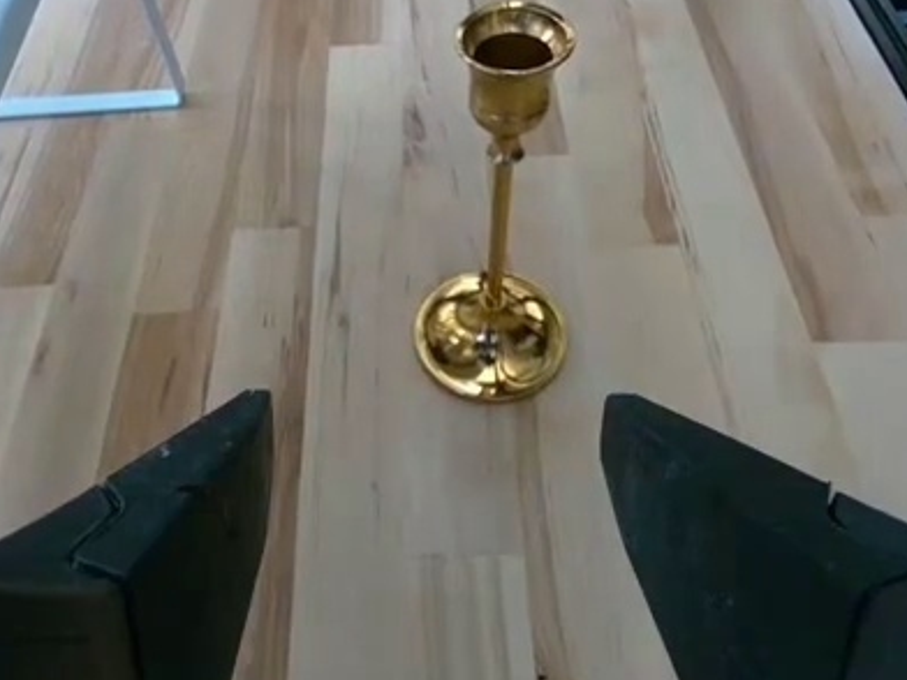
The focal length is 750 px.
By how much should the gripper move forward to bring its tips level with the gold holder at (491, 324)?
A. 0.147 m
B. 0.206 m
B
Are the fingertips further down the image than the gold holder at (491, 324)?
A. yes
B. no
A
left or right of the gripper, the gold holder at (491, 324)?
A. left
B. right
B
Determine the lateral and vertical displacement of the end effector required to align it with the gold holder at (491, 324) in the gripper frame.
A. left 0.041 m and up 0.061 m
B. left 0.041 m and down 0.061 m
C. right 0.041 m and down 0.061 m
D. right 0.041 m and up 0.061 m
C
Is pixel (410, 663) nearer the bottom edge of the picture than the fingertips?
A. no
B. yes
B
